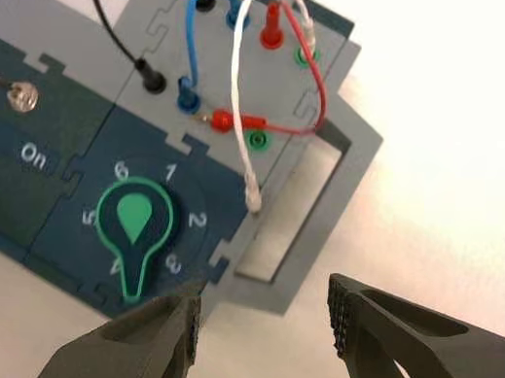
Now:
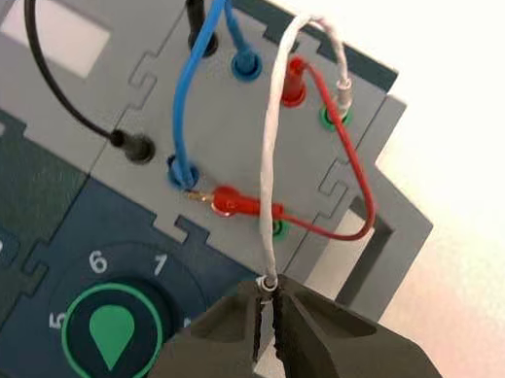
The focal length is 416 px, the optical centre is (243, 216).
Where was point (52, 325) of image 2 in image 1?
[84, 221]
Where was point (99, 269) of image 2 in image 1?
[122, 176]
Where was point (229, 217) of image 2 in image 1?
[224, 134]
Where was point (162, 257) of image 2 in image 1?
[172, 166]
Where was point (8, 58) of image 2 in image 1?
[51, 14]
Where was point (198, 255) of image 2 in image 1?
[200, 164]
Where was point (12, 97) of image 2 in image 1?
[54, 44]
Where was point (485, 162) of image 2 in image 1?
[438, 112]
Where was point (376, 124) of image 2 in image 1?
[338, 63]
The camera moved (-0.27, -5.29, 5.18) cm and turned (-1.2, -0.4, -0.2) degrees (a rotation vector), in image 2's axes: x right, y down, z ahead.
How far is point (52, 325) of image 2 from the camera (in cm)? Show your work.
Same point in image 1: (84, 221)
Lens distortion: small
Without the rotation = (84, 221) rotated by (1.2, 0.4, 0.2) degrees = (87, 212)
Parallax in y = 212 - 325 = -113 px
Pixels from centre = 212 - 216 = -4 px
Depth = (focal length × move down - pixels from centre × move ahead) / parallax = (416 × (-5.29) - (-4) × 5.18) / (-113) = (-2200.64 - (-20.72)) / (-113) = -2179.92 / (-113) = 19.3 cm
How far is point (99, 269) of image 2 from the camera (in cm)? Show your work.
Same point in image 1: (122, 176)
Lens distortion: small
Without the rotation = (122, 176) rotated by (1.2, 0.4, 0.2) degrees = (125, 167)
Parallax in y = 167 - 269 = -102 px
Pixels from centre = 167 - 216 = -49 px
Depth = (focal length × move down - pixels from centre × move ahead) / parallax = (416 × (-5.29) - (-49) × 5.18) / (-102) = (-2200.64 - (-253.82)) / (-102) = -1946.82 / (-102) = 19.1 cm
